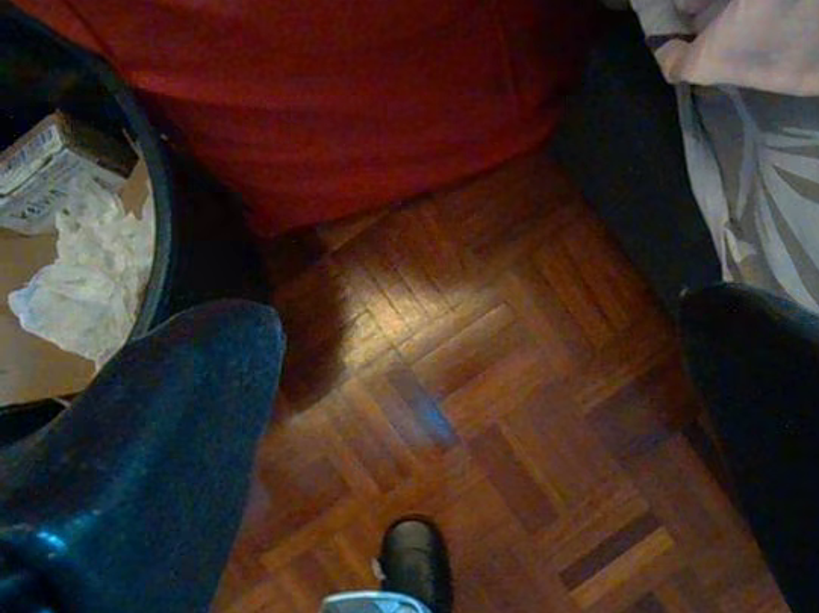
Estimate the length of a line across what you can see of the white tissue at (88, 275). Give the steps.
True size ~ 12.0 cm
Edge pixels: (54, 342), (123, 209)
Size in pixels = sqrt((123 - 54)**2 + (342 - 209)**2) = 150 px
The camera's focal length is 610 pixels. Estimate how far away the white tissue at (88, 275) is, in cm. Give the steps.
Distance = focal length * true size / size in pixels = 610 * 12.0 / 150 = 48.8 cm
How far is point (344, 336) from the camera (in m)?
0.641
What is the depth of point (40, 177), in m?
0.473
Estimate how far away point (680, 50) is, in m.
0.287
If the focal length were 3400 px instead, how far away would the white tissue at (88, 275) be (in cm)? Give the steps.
Distance = focal length * true size / size in pixels = 3400 * 12.0 / 150 = 272.0 cm
